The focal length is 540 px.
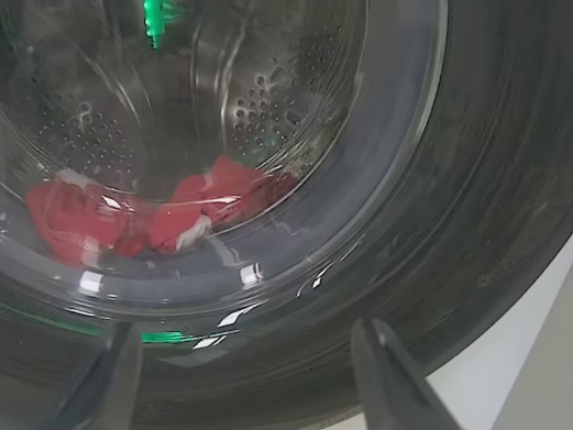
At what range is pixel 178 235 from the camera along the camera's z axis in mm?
388

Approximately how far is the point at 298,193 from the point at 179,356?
14.4 cm

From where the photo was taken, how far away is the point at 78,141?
0.37 metres

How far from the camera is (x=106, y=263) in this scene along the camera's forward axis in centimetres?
35.9

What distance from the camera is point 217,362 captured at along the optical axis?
33.4 cm

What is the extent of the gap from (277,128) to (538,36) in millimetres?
167

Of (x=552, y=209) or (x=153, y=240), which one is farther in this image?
(x=153, y=240)

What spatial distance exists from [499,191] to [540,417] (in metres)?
0.62

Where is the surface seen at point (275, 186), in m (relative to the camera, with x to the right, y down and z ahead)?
(-0.008, -0.020, 0.398)

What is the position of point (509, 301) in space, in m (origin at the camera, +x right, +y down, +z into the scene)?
(0.135, 0.053, 0.330)

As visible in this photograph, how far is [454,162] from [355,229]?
3.03 inches

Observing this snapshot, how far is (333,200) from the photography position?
366 mm

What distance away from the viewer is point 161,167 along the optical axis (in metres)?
0.39

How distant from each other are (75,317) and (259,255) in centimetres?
12.9

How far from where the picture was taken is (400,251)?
0.33m

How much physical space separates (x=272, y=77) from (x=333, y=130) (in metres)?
0.05

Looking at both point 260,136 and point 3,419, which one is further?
point 260,136

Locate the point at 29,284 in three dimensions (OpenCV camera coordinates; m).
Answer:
(-0.164, 0.044, 0.326)

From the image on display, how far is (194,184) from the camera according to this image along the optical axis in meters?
0.40

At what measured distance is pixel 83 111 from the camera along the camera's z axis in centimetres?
36.3
